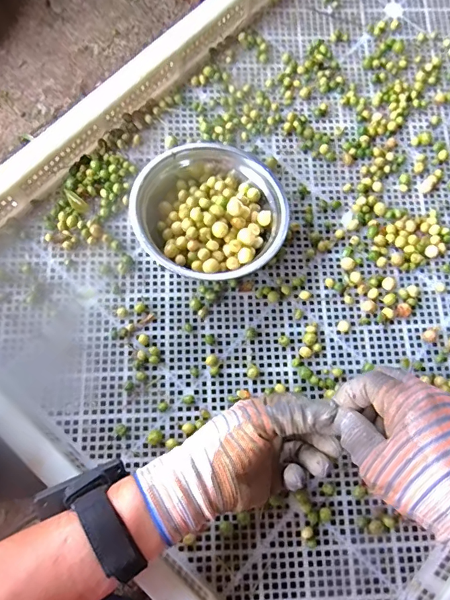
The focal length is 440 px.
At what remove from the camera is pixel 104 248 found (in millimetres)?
475

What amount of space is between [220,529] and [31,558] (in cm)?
17.4

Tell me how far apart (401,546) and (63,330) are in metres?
0.382

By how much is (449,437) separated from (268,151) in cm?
37.0

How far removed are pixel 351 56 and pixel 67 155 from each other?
14.38 inches

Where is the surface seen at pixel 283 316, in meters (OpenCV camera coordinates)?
(0.061, 0.018, 0.461)

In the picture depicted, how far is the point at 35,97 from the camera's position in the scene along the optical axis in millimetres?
859

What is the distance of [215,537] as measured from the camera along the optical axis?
38.5cm

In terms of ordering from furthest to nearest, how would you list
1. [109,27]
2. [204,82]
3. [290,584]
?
[109,27] → [204,82] → [290,584]

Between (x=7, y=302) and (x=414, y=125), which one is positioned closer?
(x=7, y=302)

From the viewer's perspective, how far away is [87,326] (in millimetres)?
443

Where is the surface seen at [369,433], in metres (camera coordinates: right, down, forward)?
(0.097, 0.090, 0.293)

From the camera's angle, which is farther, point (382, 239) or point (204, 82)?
point (204, 82)

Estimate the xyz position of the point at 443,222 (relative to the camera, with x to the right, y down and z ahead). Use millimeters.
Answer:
(245, -86, 501)

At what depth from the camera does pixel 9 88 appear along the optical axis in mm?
860

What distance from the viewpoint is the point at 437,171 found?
0.519 metres

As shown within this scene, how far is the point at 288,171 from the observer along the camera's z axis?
516 mm

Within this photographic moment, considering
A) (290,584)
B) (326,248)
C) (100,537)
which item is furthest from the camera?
(326,248)

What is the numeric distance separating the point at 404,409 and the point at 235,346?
0.200 m

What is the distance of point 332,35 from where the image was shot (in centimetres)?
57.0

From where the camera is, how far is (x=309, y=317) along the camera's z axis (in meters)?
0.461

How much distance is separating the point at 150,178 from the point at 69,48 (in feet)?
2.039
